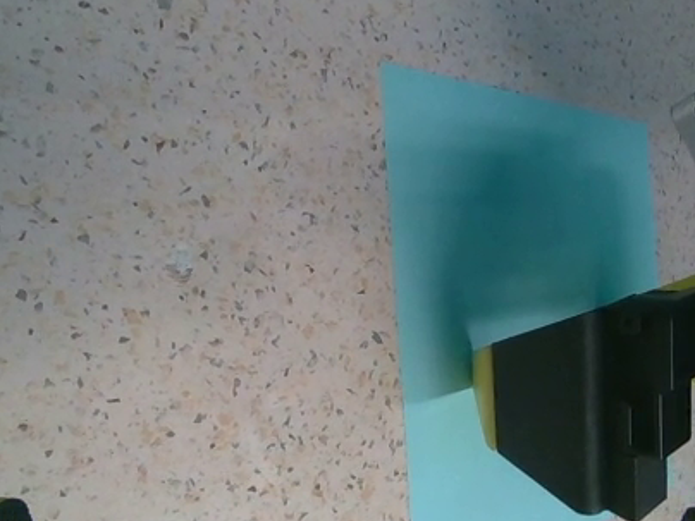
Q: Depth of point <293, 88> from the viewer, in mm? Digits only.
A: 207
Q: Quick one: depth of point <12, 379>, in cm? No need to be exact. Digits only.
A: 15
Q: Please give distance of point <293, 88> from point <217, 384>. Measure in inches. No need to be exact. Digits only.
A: 4
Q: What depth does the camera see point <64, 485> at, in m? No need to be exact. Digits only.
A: 0.15
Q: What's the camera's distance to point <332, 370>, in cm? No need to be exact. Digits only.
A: 21
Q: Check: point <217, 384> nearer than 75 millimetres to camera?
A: No.
